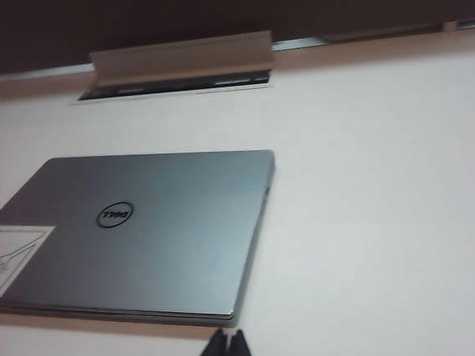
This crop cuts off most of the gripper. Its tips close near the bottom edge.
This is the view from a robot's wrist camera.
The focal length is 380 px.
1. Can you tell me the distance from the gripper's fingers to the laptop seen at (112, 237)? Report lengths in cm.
33.0 centimeters
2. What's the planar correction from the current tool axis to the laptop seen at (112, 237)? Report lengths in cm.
Left by 15.4 centimeters, then down by 15.7 centimeters
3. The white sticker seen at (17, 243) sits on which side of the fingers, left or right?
Left
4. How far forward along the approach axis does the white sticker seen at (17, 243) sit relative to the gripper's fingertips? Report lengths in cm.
25.4 centimeters
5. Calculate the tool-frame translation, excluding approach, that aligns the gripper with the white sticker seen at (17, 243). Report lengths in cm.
Left by 26.2 centimeters, then down by 17.2 centimeters
